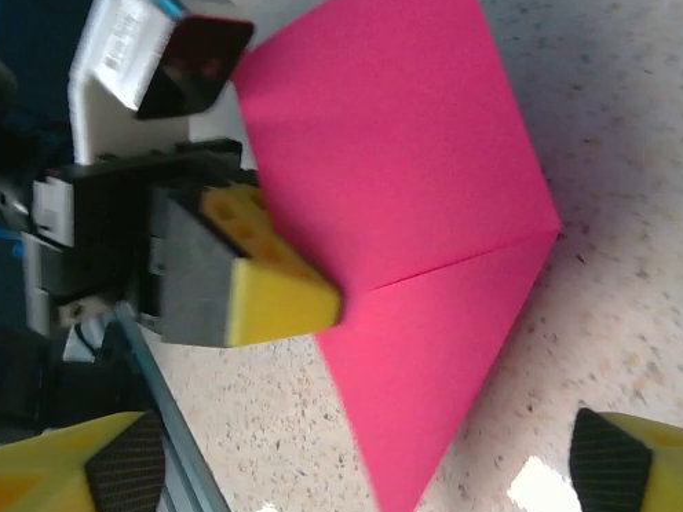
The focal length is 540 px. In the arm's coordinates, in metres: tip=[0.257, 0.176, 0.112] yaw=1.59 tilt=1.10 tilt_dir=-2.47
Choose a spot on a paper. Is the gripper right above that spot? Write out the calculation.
Paper: at (402, 179)
Where the gripper would land: (643, 429)
Gap right in the picture ≈ -0.037 m
Gap up in the picture ≈ 0.077 m
Picture right, in the arm's axes = (cos(yaw), sin(yaw)) = (cos(1.59), sin(1.59)) = (-0.019, 1.000)
Picture up, in the arm's axes = (-sin(yaw), cos(yaw)) = (-1.000, -0.019)
Move = gap right × picture right + gap up × picture up = -0.037 × (-0.019, 1.000) + 0.077 × (-1.000, -0.019) = (-0.076, -0.038) m
Target = tip + move = (0.257, 0.176) + (-0.076, -0.038) = (0.181, 0.138) m
Length of the move = √((-0.076)² + (-0.038)²) = 0.085 m
Lined up (within 0.02 m)? 0.085 ≥ 0.02, so no
